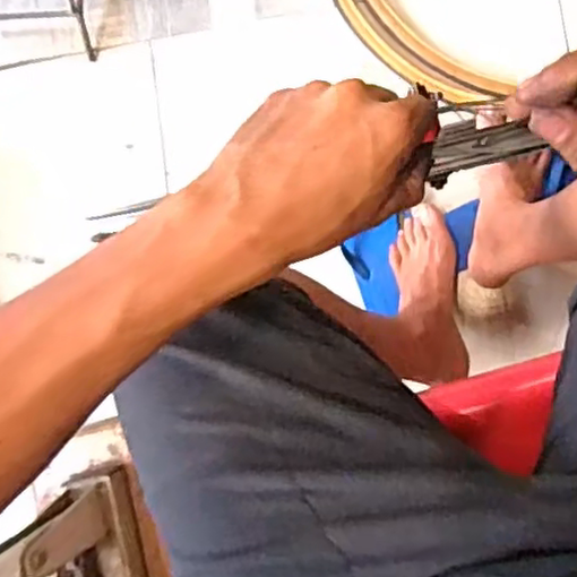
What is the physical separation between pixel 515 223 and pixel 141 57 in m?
0.619

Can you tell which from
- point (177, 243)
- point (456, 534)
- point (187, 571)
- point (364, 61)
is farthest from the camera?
point (364, 61)

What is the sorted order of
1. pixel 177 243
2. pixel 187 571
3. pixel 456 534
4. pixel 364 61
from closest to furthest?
1. pixel 177 243
2. pixel 456 534
3. pixel 187 571
4. pixel 364 61

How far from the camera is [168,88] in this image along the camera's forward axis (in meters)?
1.123

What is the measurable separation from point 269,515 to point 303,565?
1.51 inches

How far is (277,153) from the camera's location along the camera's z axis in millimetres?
346

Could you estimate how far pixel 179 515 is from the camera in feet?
1.858

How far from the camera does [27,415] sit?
0.340 metres

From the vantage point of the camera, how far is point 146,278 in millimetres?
339

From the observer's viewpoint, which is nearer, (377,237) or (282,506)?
(282,506)

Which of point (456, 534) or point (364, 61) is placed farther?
point (364, 61)

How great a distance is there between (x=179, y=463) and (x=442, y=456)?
0.598 ft

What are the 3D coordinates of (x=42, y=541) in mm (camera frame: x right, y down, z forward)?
(-262, 272, 962)

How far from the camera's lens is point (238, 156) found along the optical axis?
354 mm

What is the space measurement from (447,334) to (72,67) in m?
0.688

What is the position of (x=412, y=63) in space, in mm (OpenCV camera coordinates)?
(170, -311, 999)

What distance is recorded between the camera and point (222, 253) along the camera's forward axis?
0.341m

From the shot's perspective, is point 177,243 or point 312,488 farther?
point 312,488

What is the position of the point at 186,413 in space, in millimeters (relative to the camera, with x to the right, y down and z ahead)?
(-67, 84, 569)

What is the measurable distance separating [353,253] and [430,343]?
20.2cm

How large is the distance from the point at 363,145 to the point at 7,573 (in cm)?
74.6

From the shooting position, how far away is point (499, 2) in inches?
38.26

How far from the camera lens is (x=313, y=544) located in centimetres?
52.5
